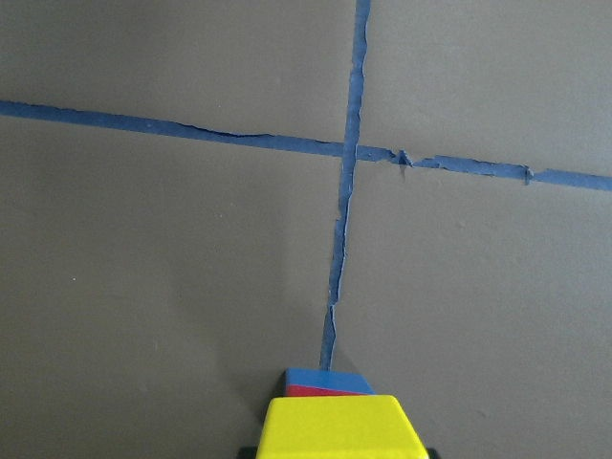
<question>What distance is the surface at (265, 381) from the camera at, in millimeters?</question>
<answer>About 286 millimeters.</answer>
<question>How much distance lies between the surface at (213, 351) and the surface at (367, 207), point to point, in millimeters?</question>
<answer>138 millimeters</answer>
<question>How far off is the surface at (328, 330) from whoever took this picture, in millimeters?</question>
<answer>The depth is 291 millimeters.</answer>
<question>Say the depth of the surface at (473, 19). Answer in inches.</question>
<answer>Maybe 12.4 inches.</answer>
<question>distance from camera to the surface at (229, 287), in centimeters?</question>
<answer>Estimated at 28.9 centimeters.</answer>
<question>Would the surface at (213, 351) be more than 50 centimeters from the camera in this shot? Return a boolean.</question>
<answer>False</answer>
